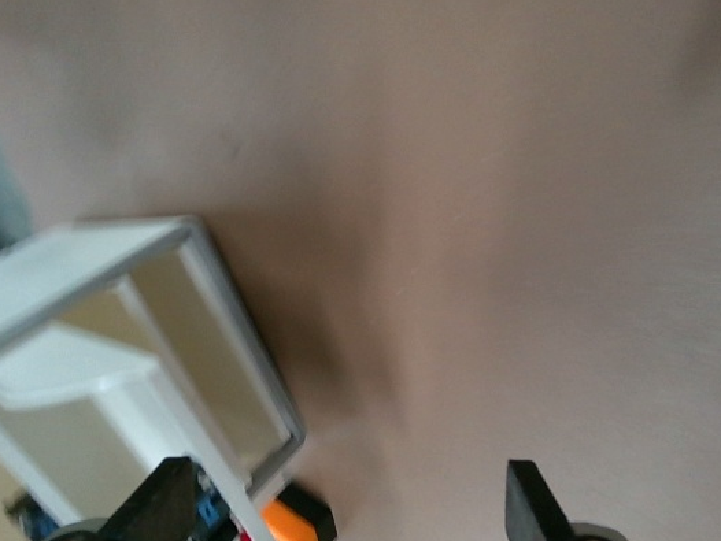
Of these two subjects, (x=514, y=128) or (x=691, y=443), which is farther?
(x=691, y=443)

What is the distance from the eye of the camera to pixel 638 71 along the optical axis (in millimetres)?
213

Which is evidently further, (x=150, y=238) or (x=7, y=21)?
(x=7, y=21)

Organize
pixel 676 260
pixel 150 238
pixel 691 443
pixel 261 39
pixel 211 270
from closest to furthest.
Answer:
pixel 676 260 < pixel 691 443 < pixel 261 39 < pixel 150 238 < pixel 211 270

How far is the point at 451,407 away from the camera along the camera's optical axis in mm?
402

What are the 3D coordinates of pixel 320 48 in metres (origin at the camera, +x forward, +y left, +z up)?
(0.312, 0.023, 0.128)

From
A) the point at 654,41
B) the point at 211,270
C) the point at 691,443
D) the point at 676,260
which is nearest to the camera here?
the point at 654,41

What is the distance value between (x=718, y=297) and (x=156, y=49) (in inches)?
16.03

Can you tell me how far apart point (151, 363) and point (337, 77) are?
0.640 feet

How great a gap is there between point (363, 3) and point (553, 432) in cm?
28.5

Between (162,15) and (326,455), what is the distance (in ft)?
1.492

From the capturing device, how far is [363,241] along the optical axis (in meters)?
0.371

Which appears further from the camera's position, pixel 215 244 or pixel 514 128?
pixel 215 244

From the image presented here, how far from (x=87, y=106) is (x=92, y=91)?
29 millimetres

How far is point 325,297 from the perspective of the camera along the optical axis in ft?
1.434

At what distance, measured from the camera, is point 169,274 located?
49.0cm

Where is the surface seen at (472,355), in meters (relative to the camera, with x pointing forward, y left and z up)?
(0.359, -0.077, -0.058)

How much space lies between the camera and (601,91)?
0.740ft

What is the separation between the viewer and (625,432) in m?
0.307

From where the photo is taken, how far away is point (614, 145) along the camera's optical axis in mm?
233

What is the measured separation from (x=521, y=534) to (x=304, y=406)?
1.484 ft

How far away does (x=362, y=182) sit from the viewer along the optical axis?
345 millimetres

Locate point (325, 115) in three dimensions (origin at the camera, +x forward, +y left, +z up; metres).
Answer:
(0.335, 0.021, 0.096)
